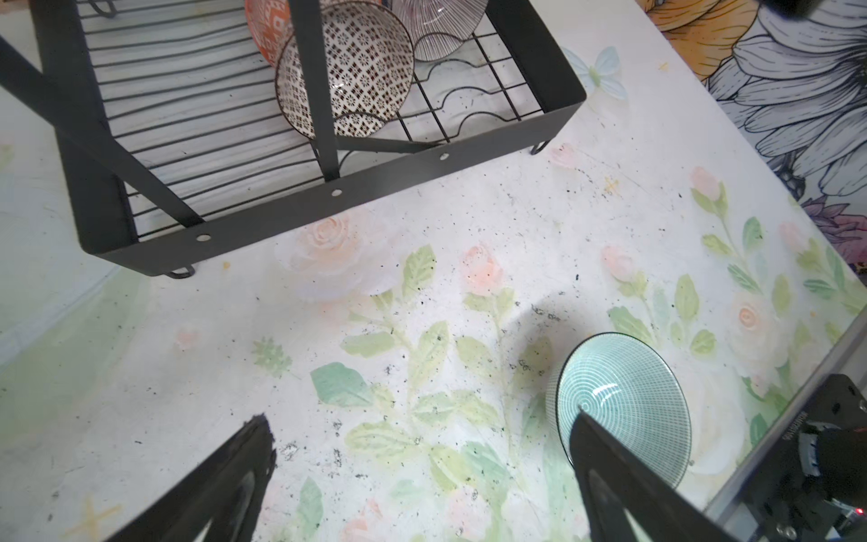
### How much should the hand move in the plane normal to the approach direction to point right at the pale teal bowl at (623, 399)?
right by 18 centimeters, down by 14 centimeters

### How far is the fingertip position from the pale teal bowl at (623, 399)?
26 centimeters

